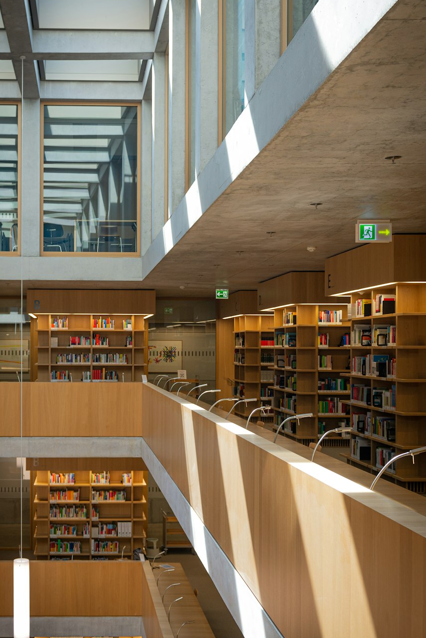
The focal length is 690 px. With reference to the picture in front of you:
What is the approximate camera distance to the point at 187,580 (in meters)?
10.9

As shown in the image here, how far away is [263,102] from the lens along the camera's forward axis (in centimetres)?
364

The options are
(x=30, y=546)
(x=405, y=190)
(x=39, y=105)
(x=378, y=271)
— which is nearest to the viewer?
(x=405, y=190)

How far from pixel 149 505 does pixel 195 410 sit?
9.79 m

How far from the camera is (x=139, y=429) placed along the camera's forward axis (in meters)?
10.8

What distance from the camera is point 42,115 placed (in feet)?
38.1

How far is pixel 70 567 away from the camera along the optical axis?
10304 millimetres

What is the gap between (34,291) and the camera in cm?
1260

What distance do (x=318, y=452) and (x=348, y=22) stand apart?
2847 mm

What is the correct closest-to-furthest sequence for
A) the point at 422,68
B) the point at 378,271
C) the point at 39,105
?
the point at 422,68 → the point at 378,271 → the point at 39,105

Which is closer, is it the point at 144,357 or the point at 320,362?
the point at 320,362

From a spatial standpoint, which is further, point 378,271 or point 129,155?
point 129,155

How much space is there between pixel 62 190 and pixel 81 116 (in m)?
1.32

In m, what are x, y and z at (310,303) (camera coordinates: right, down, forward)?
(1.41, -0.23, 10.06)

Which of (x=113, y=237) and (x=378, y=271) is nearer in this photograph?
(x=378, y=271)

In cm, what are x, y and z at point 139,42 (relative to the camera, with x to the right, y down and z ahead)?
(-103, -384, 954)

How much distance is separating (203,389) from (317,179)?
10.1 metres

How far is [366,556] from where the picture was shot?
2691mm

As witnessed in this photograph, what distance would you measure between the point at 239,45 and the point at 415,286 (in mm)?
3185

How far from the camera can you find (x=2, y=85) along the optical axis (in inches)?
448

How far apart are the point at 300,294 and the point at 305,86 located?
719 cm

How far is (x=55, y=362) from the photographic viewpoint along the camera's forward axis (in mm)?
12649

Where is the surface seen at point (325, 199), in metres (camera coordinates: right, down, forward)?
(0.83, -0.89, 5.12)
